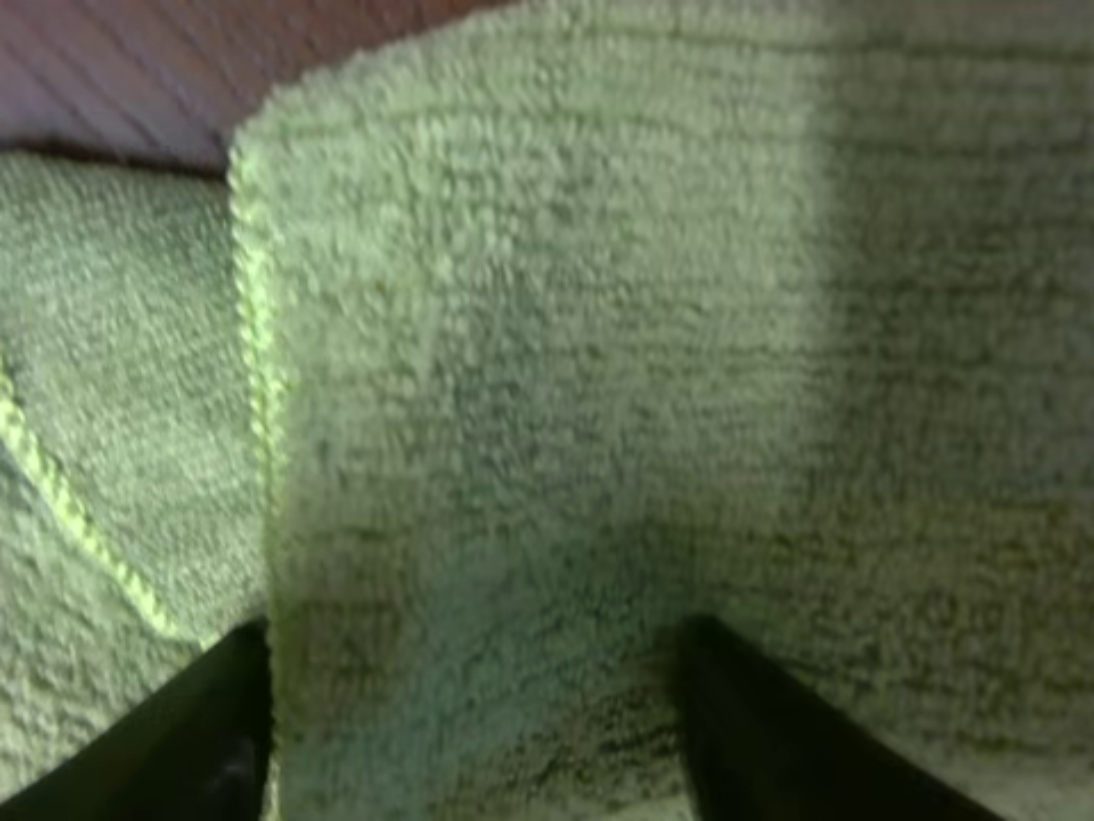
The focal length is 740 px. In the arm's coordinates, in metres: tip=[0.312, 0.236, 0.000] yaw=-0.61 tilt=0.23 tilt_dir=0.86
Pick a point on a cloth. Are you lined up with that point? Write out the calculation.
Cloth: at (668, 322)
Spot straight below the gripper: (461, 679)
Error right in the picture: about 0.023 m
Error up in the picture: about 0.046 m
Picture right, in the arm's axes = (cos(yaw), sin(yaw)) = (cos(-0.61), sin(-0.61)) = (0.820, -0.573)
Picture up, in the arm's axes = (-sin(yaw), cos(yaw)) = (0.573, 0.820)
Move = error right * picture right + error up * picture up = 0.023 * (0.820, -0.573) + 0.046 * (0.573, 0.820) = (0.045, 0.025) m
Goal = tip + move = (0.312, 0.236) + (0.045, 0.025) = (0.357, 0.261) m
Length of the move = sqrt(0.045^2 + 0.025^2) = 0.051 m
Lined up (within 0.02 m)? 0.051 >= 0.02, so no
